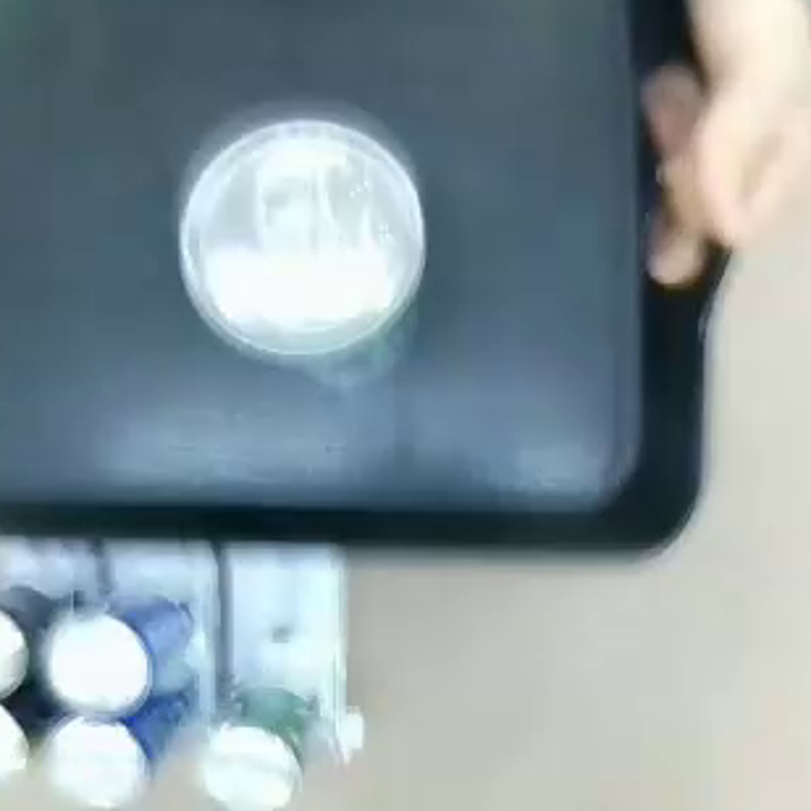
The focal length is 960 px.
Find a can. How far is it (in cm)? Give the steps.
Location: (122, 657)
Edges: (109, 608), (132, 711)
Size in pixels = √((132 − 109)² + (711 − 608)²) = 106 px
Physical size ≈ 5.1 cm
Depth = focal length × physical size / size in pixels = 960 × 5.1 / 106 = 46.2 cm
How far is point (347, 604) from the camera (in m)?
0.581
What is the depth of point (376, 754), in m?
0.594
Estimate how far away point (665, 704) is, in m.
0.578
